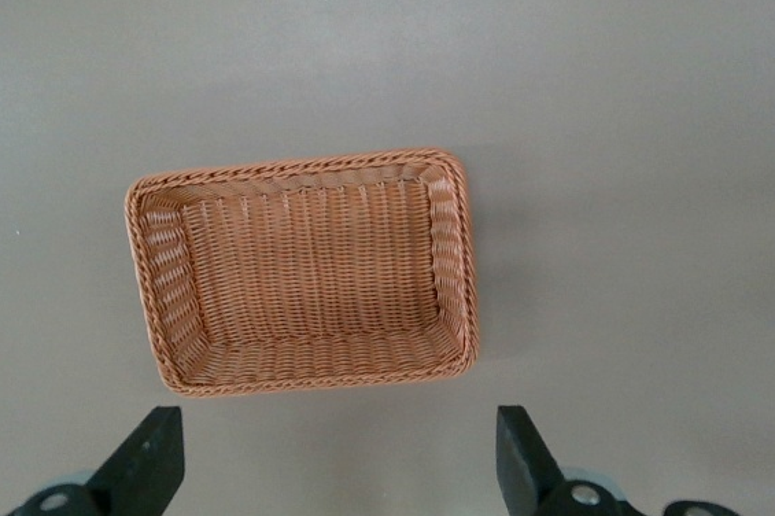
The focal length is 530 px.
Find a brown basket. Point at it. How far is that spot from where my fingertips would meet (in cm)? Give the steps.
Where the fingertips would meet: at (341, 418), depth: about 16.4 cm
Brown basket: at (446, 242), depth: about 56.3 cm
Ahead = object depth - fingertip depth = 56.3 - 16.4 = 39.9 cm
Right of the fingertips: about 8.6 cm
Down from the fingertips: about -3.6 cm
Straight-line distance = sqrt(ahead^2 + right^2 + down^2) = sqrt(39.9^2 + 8.6^2 + (-3.6)^2) = 41.0 cm
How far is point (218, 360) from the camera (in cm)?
60.1
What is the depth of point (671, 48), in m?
0.540
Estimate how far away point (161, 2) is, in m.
0.543
